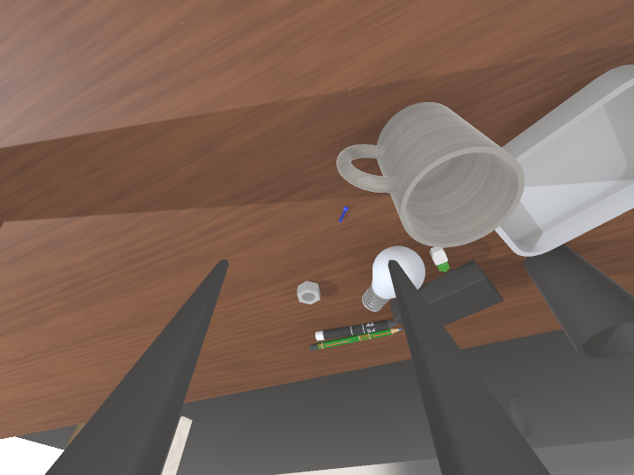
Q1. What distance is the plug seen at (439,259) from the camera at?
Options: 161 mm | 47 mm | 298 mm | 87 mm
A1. 298 mm

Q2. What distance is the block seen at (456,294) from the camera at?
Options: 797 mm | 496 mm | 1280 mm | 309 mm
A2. 309 mm

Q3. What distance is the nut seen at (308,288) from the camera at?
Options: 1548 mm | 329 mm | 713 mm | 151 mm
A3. 329 mm

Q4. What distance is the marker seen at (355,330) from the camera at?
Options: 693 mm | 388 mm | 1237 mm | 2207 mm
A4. 388 mm

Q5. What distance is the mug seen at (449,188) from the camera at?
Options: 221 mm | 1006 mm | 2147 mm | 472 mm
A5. 221 mm

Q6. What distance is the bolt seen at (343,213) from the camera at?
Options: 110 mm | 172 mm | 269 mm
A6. 269 mm

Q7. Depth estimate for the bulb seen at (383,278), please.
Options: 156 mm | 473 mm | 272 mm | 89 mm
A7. 272 mm

